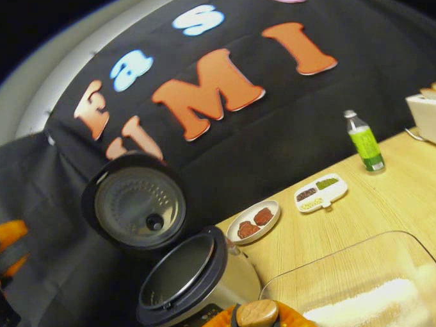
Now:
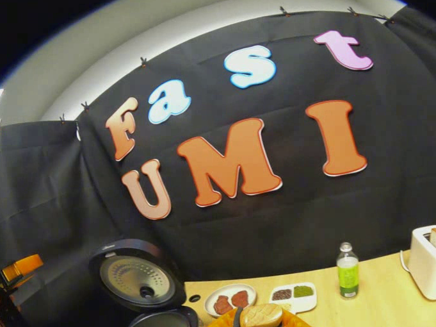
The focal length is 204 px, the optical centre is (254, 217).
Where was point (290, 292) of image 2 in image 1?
[314, 189]
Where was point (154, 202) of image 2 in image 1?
hidden
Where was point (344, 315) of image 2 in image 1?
[383, 187]
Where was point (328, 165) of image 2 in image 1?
[301, 67]
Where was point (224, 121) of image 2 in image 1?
[190, 61]
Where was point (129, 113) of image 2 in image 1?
[94, 94]
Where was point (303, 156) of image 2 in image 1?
[274, 66]
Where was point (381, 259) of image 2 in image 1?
[391, 139]
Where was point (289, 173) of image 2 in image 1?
[267, 82]
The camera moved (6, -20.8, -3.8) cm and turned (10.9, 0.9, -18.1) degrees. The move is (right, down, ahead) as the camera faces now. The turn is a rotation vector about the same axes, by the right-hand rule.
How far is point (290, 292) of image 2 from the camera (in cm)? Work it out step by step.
In image 1: (314, 189)
Lens distortion: too large to triangulate
Estimated depth ≈ 65.7 cm
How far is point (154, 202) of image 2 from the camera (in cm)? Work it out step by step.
In image 1: hidden, so can't triangulate
Estimated depth ≈ 90.7 cm
